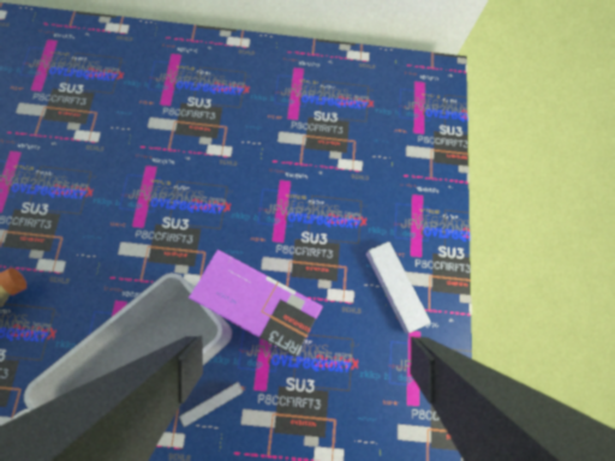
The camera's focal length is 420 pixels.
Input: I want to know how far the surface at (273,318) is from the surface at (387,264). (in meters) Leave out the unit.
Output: 0.29
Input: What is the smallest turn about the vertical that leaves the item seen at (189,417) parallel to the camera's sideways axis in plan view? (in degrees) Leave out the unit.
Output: 30
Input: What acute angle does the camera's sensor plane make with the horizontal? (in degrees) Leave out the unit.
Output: 17
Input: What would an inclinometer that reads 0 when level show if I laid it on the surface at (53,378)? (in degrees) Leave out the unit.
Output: 89
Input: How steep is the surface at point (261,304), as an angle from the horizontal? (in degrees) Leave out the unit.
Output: 0
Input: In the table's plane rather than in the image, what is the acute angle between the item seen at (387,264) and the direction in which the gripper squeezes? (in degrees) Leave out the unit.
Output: 66
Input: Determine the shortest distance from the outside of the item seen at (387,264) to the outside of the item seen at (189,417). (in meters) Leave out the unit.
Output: 0.22
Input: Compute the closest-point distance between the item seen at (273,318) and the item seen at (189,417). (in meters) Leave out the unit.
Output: 0.06
